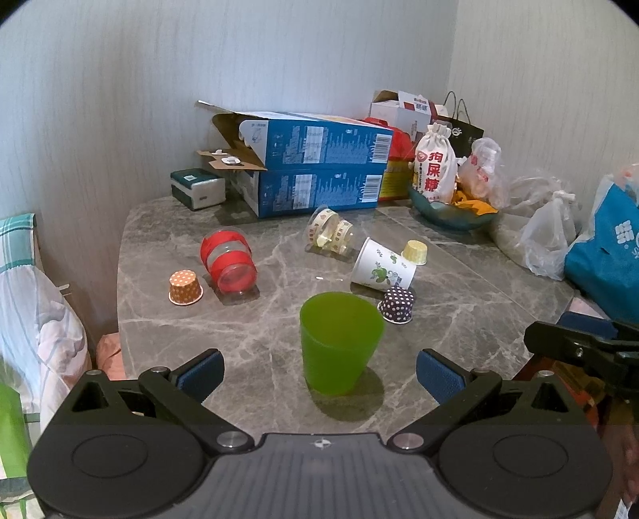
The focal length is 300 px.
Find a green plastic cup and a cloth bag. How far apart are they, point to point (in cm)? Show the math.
Green plastic cup: at (339, 343), depth ≈ 23.3 cm
Cloth bag: at (435, 171), depth ≈ 57.9 cm
Difference across the image ≈ 37.4 cm
Depth difference = 57.9 − 23.3 = 34.6 cm
Straight-line distance = √(difference across the image² + depth difference²) = √(37.4² + 34.6²) = 51.0 cm
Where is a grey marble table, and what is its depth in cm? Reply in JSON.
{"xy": [256, 319], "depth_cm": 34.6}
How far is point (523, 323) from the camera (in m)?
0.387
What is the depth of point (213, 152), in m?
0.603
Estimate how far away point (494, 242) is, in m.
0.629
